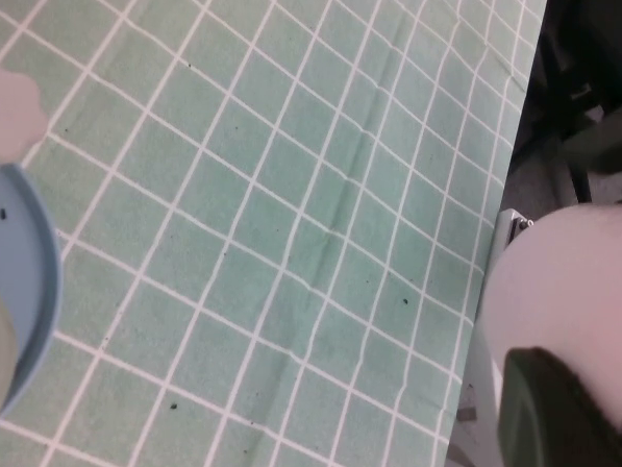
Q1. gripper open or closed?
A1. Can't tell from this view

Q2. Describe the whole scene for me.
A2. A green cloth with a white grid pattern covers most of the view, with a few small dark specks on it. A light blue rounded item is cut off at the left edge, with a pale pinkish shape just above it. On the right, past the edge of the cloth, there's a blurry pale pink rounded object with a dark part in front of it, and a dark area behind.

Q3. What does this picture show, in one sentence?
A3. A close, tilted view of a green and white checked cloth, with part of a blue rounded item on the left and a blurry pale pink object on the right.

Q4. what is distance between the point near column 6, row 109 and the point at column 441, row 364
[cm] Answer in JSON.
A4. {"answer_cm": 35.2}

